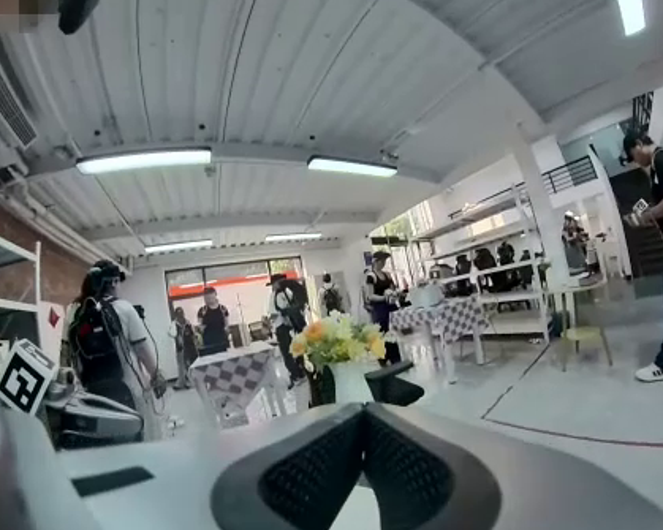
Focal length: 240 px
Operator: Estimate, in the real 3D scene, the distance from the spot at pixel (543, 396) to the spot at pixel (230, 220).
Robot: I'd say 4.778 m.
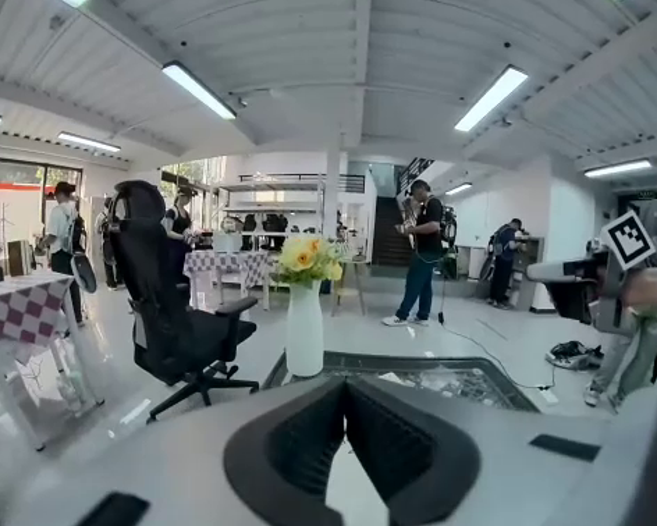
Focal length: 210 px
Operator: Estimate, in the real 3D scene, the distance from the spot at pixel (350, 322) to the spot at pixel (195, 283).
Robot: I'd say 1.979 m.
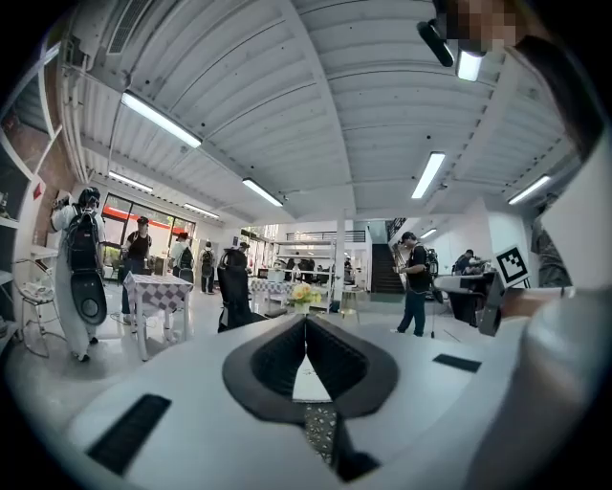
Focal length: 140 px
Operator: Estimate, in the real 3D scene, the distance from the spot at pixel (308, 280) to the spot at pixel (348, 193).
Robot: I'd say 2.838 m.
